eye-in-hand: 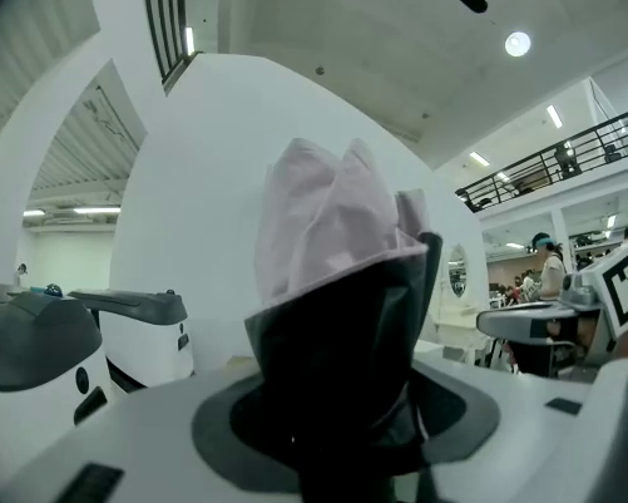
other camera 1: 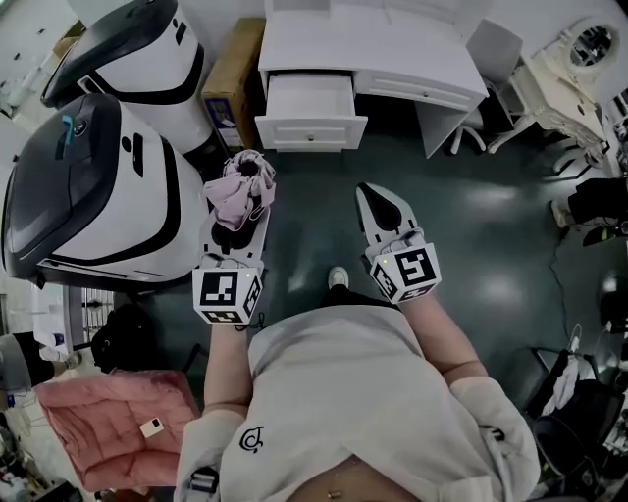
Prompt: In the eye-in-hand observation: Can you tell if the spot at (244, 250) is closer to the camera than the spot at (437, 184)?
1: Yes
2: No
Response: 1: Yes

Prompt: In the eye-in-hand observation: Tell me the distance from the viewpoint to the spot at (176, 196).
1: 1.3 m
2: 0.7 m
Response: 1: 1.3 m

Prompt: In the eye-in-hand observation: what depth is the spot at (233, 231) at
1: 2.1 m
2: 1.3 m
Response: 2: 1.3 m

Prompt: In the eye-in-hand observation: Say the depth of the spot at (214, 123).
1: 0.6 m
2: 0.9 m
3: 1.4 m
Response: 3: 1.4 m

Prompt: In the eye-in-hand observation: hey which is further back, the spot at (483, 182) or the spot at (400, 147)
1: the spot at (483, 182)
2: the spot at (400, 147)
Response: 1: the spot at (483, 182)

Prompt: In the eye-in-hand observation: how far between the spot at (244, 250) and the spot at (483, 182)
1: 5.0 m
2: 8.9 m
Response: 1: 5.0 m

